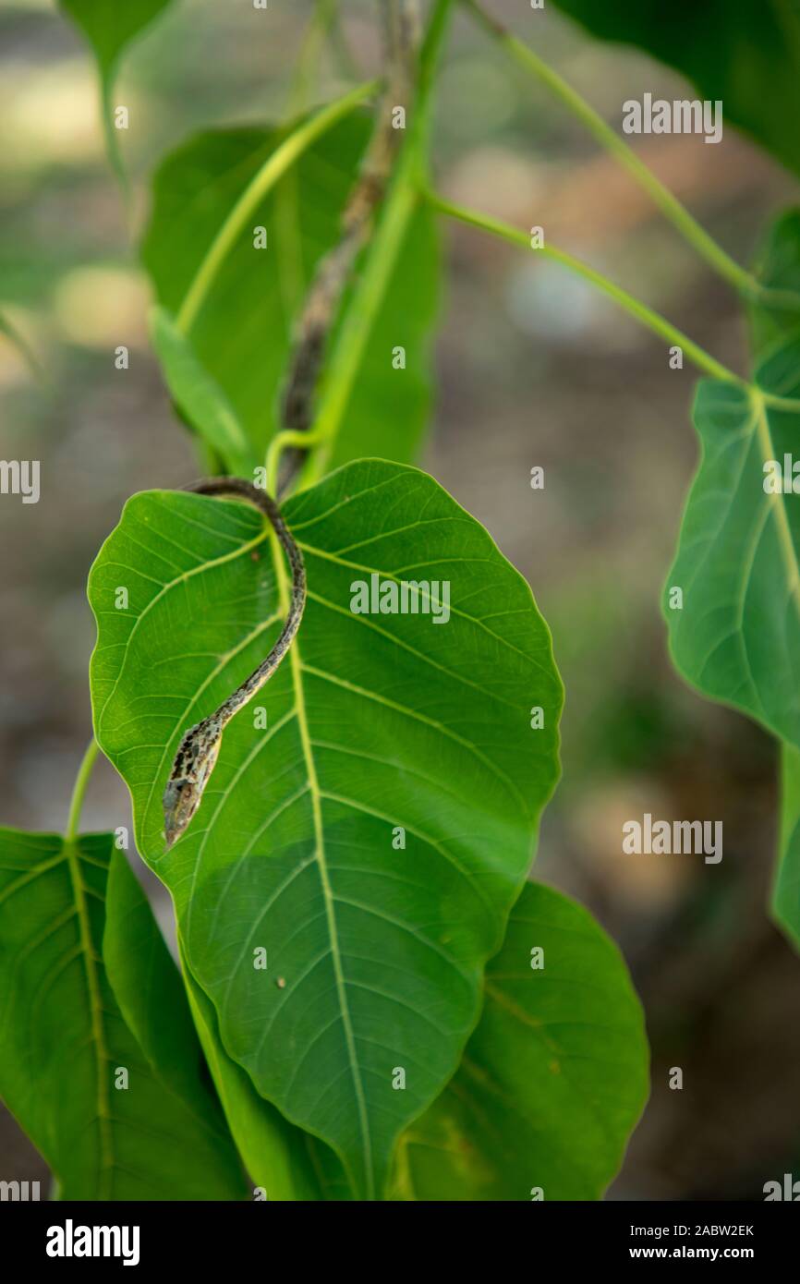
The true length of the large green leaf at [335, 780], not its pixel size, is 4.3 inches.
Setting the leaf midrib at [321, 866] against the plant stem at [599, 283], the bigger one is the leaf midrib.
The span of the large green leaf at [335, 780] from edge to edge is 2.6 inches.
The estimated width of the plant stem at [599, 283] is 0.1 inches.
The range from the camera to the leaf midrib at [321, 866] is 10.9 inches.
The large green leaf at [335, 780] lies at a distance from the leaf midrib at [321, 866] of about 0.6 inches.
